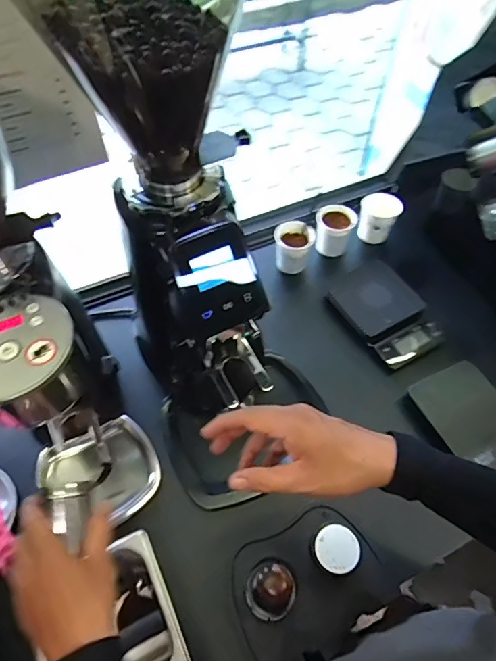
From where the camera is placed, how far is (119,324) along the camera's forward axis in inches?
30.97

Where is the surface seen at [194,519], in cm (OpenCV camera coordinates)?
(-7.3, 25.8, 60.9)

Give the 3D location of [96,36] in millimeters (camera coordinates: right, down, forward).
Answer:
(-114, -221, 335)

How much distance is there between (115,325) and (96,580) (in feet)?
1.480

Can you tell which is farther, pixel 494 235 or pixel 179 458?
pixel 494 235

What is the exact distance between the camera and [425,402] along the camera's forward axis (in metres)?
0.676

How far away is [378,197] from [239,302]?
18.81 inches

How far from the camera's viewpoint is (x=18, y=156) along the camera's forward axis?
1.898ft

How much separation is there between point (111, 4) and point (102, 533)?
0.498m

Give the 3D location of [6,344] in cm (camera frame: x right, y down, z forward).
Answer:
(-23.2, 1.3, 42.9)

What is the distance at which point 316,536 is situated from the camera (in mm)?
568

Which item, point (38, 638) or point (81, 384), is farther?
point (81, 384)

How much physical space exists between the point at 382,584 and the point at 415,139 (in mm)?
760

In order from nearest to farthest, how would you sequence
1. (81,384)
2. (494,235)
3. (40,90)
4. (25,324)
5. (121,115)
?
1. (121,115)
2. (25,324)
3. (40,90)
4. (81,384)
5. (494,235)

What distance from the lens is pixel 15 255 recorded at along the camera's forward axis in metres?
0.485

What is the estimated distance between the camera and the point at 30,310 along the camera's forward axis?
451 mm

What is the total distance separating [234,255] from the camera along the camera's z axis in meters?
0.487

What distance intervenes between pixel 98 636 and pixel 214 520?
238 millimetres

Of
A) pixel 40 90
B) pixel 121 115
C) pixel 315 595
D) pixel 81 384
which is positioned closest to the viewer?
pixel 121 115

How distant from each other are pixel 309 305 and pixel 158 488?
41.5cm

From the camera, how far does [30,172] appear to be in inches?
23.48

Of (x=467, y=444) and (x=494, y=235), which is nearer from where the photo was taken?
(x=467, y=444)

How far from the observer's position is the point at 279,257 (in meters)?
0.827
